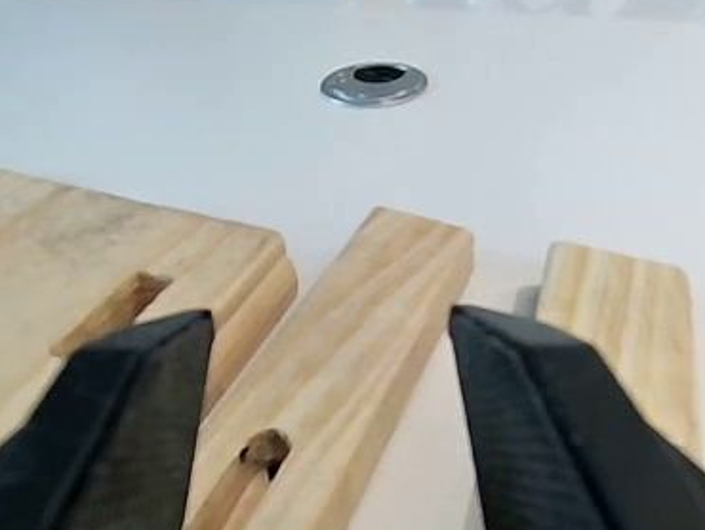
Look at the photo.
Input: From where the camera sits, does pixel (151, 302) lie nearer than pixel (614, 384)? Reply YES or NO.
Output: NO
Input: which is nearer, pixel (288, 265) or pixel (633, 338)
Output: Pixel (633, 338)
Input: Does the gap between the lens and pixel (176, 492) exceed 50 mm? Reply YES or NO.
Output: YES
